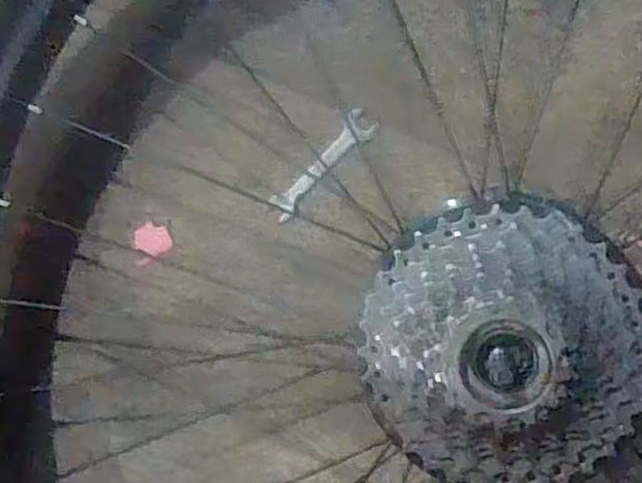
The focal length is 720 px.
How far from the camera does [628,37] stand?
0.43m

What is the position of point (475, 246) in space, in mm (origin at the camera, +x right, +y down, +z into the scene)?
(68, 2, 313)

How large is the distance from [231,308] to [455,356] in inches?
7.54

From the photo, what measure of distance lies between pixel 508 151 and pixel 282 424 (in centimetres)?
21.5

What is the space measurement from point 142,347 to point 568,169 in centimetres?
28.4

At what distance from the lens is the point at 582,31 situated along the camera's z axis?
436mm

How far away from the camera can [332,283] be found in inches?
17.23

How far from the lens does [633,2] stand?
43.4 centimetres

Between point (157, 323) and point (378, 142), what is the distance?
7.02 inches

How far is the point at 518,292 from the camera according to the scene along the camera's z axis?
289mm

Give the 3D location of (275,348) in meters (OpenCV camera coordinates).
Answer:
(-0.028, 0.065, 0.438)

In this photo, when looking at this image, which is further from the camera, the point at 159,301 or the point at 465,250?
the point at 159,301

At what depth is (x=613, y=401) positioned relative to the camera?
0.990ft

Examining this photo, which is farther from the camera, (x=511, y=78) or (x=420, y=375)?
(x=511, y=78)

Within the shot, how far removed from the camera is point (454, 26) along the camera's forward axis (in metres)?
0.44

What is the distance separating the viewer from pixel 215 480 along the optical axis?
43.6cm

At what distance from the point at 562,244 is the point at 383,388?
10.2 centimetres

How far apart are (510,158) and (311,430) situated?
0.20 metres

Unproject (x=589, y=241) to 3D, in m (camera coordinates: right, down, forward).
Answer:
(0.117, 0.000, 0.310)

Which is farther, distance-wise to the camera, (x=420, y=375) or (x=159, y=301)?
(x=159, y=301)

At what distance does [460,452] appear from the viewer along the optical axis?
1.025 feet
